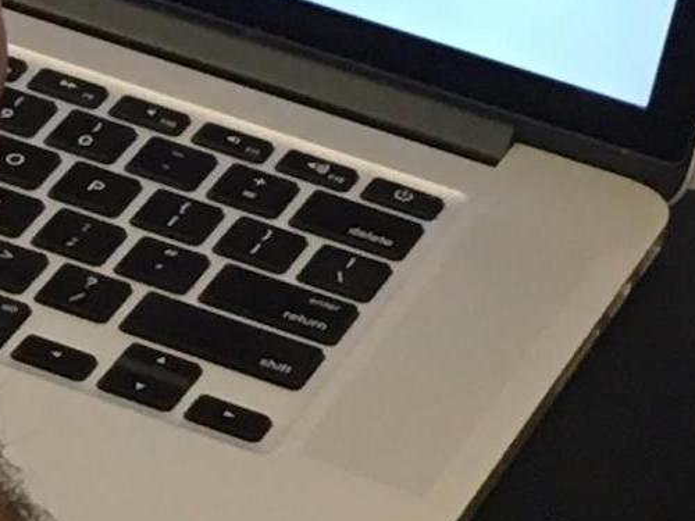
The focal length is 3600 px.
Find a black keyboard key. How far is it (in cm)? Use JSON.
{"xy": [223, 341], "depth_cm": 68.1}
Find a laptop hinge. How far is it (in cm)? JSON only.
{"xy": [255, 63], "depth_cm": 74.9}
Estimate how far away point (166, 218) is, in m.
0.710
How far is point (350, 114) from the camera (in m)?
0.740
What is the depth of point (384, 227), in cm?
71.2
